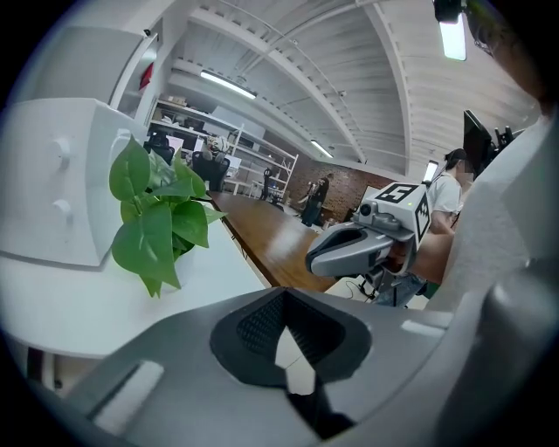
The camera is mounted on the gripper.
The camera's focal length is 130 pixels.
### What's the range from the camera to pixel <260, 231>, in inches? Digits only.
23.2

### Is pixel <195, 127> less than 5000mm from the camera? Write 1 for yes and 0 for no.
1

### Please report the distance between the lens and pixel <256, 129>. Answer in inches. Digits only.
151.1

